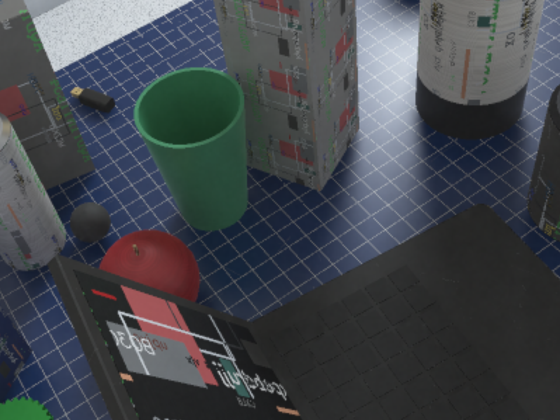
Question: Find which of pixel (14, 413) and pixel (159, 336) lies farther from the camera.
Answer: pixel (14, 413)

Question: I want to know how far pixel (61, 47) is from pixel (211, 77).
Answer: 1749 mm

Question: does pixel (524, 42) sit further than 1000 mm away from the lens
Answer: no

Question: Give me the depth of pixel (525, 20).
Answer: 563 mm

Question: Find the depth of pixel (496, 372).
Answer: 519 mm

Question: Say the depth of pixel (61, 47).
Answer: 2186 mm

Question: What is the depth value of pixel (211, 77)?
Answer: 573 mm

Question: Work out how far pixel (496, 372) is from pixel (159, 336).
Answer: 223 mm

